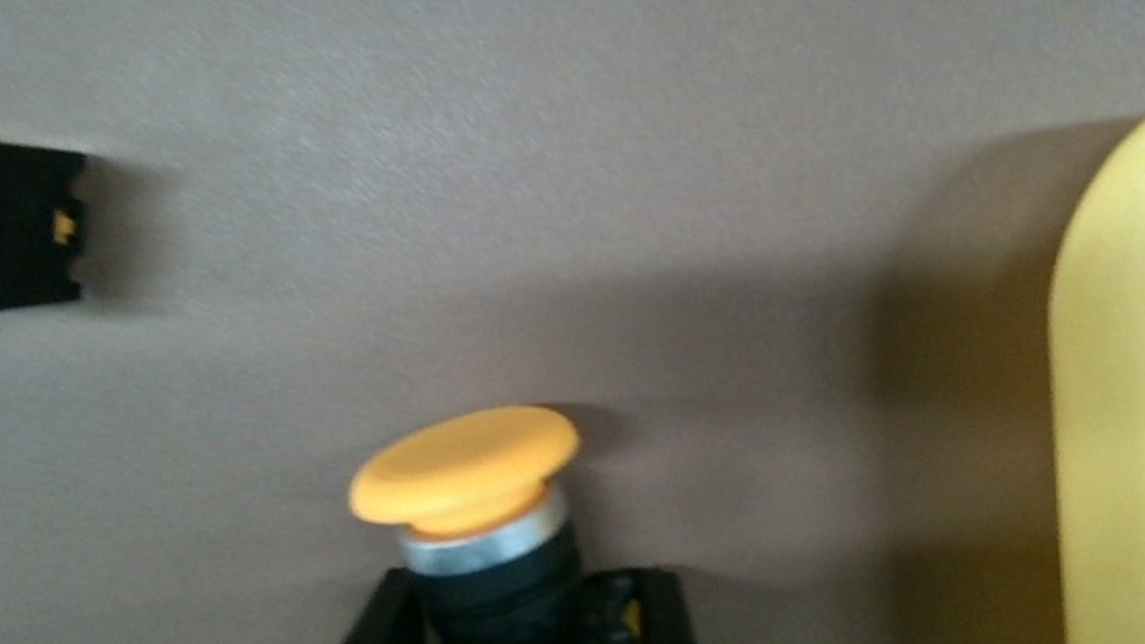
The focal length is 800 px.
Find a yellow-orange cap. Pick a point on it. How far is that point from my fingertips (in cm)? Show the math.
Where the fingertips would meet: at (536, 618), depth ~ 16.4 cm
Yellow-orange cap: at (471, 473), depth ~ 12.7 cm
Ahead = object depth - fingertip depth = 12.7 - 16.4 = -3.7 cm
Right of the fingertips ~ -0.8 cm
Down from the fingertips ~ -3.7 cm
Straight-line distance = sqrt(ahead**2 + right**2 + down**2) = sqrt((-3.7)**2 + (-0.8)**2 + (-3.7)**2) = 5.3 cm
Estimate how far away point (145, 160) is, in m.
0.153
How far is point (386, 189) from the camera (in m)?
0.151
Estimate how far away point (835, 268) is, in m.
0.146
